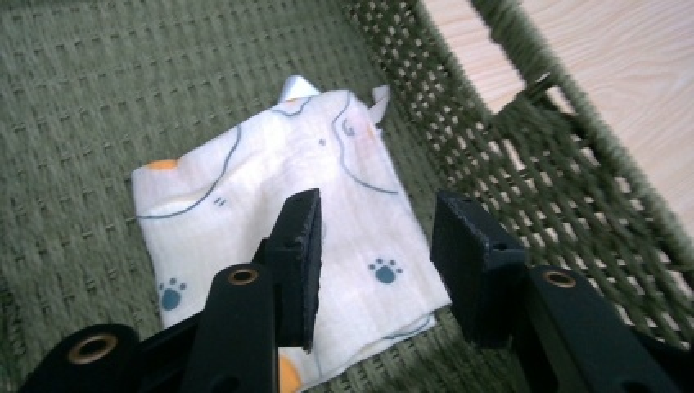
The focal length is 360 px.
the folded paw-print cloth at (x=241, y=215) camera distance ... 19.5 cm.
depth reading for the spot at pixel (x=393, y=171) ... 21.8 cm.
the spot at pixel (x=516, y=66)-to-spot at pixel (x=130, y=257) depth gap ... 3.5 cm.
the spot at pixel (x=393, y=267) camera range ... 19.9 cm.
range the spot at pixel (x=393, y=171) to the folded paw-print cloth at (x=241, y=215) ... 9.4 cm.
